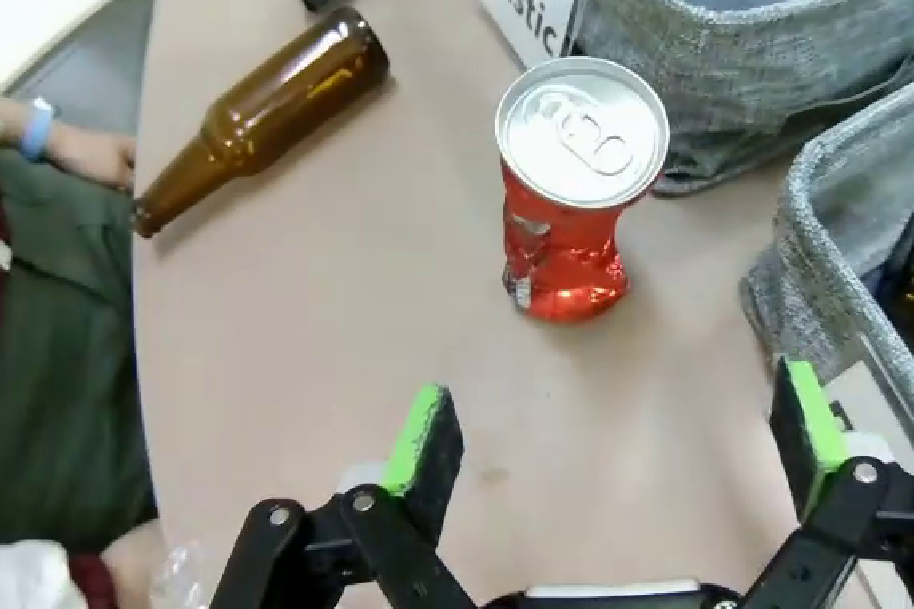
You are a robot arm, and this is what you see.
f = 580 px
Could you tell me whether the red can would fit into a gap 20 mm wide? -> no
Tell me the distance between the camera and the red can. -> about 160 mm
